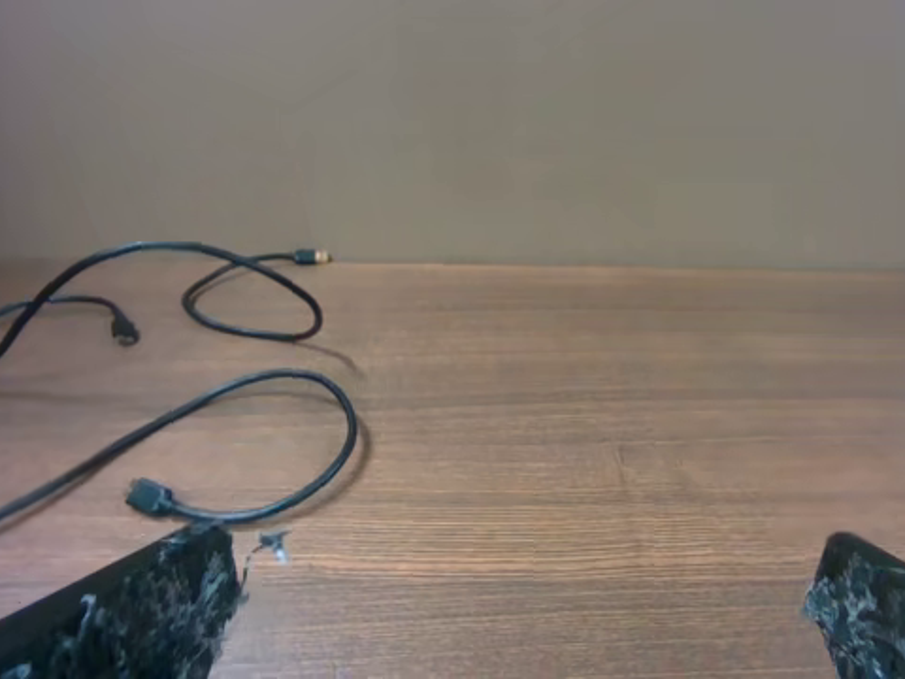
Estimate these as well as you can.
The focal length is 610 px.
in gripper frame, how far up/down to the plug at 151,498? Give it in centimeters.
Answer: Down by 14.5cm.
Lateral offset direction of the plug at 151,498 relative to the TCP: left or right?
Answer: Left.
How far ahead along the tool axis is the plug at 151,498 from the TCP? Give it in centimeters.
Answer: ~18.1cm.
